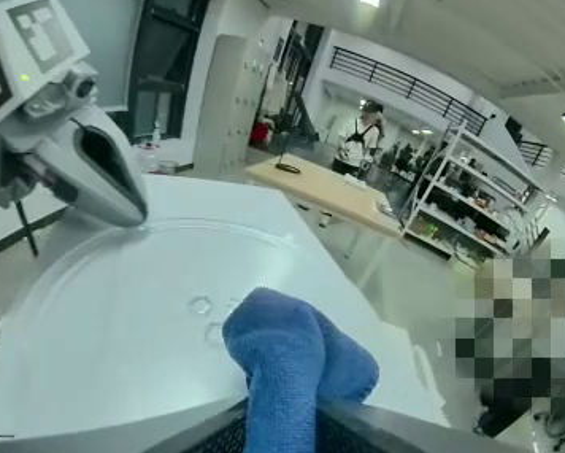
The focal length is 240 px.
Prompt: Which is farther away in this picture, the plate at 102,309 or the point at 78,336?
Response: plate at 102,309

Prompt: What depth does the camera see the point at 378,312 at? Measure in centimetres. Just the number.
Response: 183.0

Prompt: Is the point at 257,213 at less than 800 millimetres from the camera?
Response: yes

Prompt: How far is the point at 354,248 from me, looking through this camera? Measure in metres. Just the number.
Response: 2.655

